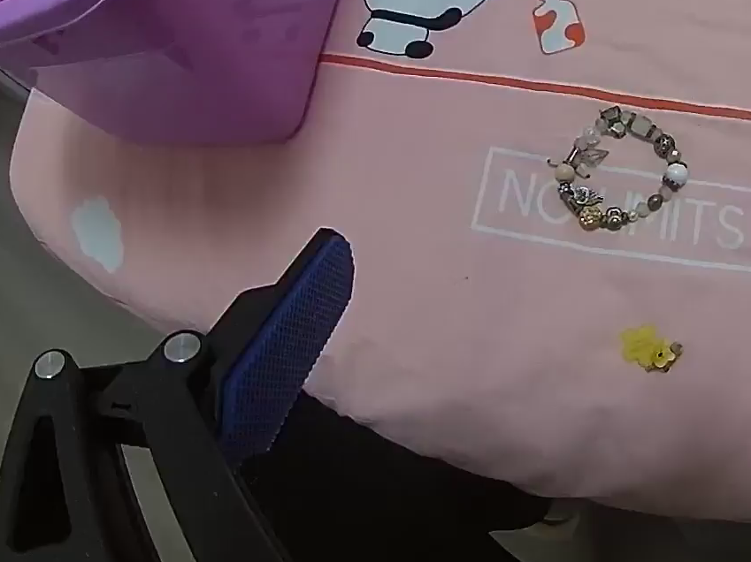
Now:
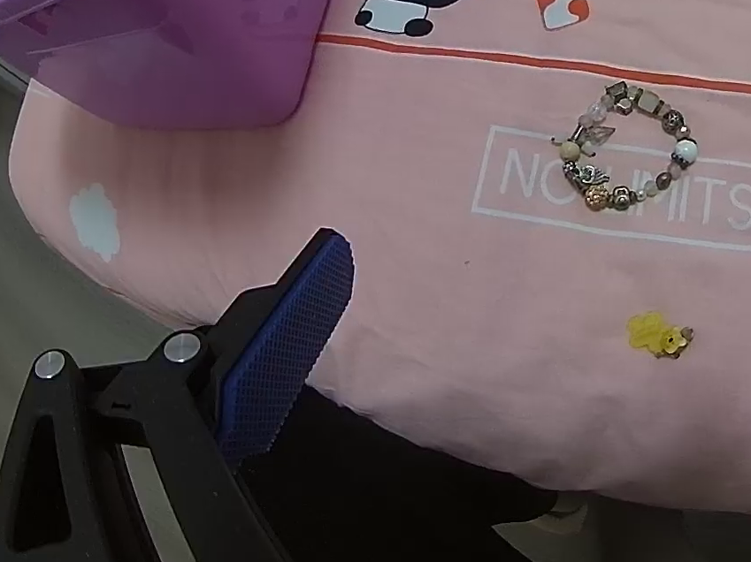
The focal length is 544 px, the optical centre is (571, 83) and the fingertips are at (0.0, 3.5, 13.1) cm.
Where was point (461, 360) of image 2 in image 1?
[458, 372]
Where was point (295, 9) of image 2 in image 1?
[296, 27]
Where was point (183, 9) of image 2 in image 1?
[189, 30]
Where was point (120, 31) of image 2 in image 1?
[129, 52]
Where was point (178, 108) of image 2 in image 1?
[183, 126]
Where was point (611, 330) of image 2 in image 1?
[605, 343]
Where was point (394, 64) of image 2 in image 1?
[394, 85]
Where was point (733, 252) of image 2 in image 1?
[722, 271]
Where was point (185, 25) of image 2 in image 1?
[190, 45]
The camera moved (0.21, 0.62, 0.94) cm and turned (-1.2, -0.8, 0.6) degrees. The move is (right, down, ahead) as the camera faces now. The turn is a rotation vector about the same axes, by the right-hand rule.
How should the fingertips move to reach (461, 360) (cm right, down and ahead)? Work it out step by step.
In image 1: (458, 372)
Lens distortion: too large to triangulate
Estimated depth ≈ 23.0 cm
Right of the camera ≈ -5.2 cm
Down from the camera ≈ 13.2 cm
Offset = (right, down, depth) - fingertips = (-5.2, 13.2, 23.0) - (0.0, 3.5, 13.1) = (-5.2, 9.7, 9.9) cm
If I closed now, would that point be between the fingertips? no
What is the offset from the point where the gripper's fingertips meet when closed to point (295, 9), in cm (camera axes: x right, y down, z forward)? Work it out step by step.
In image 1: (296, 27)
Lens distortion: too large to triangulate
Estimated depth ≈ 28.0 cm
Right of the camera ≈ -15.8 cm
Down from the camera ≈ -4.2 cm
Offset = (right, down, depth) - fingertips = (-15.8, -4.2, 28.0) - (0.0, 3.5, 13.1) = (-15.8, -7.7, 14.9) cm
If I closed now, would that point be between the fingertips? no
